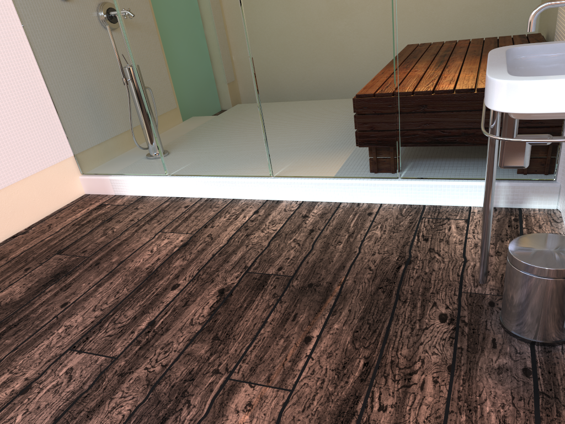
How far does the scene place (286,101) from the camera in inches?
95.6

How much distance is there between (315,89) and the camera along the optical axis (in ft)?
7.69

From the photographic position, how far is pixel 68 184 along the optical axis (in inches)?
122

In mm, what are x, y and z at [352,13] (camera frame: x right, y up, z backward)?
(305, 946, -2123)

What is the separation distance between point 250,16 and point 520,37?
3.83 feet

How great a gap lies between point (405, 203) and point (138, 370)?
4.94 feet

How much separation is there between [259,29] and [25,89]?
1443 millimetres

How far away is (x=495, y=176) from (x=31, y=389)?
5.31 ft

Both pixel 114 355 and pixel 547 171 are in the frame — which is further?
pixel 547 171

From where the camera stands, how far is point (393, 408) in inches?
52.6

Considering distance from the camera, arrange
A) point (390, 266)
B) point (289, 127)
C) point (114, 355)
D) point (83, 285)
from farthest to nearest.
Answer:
1. point (289, 127)
2. point (83, 285)
3. point (390, 266)
4. point (114, 355)

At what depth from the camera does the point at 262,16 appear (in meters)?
2.27

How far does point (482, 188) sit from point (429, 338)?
1.01 meters

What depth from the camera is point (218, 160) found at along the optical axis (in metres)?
2.75

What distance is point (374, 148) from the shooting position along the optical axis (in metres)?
2.39

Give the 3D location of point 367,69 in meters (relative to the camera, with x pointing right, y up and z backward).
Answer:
(0.39, 0.73, -2.21)

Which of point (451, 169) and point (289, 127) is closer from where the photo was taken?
point (451, 169)

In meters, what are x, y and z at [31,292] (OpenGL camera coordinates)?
(-1.10, -0.27, -2.14)

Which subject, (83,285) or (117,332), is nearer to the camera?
(117,332)

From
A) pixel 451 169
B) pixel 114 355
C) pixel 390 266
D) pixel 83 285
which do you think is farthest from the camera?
pixel 451 169

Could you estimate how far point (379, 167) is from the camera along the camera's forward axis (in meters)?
2.43

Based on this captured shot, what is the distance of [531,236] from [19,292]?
2.04 meters

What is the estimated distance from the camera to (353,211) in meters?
2.47
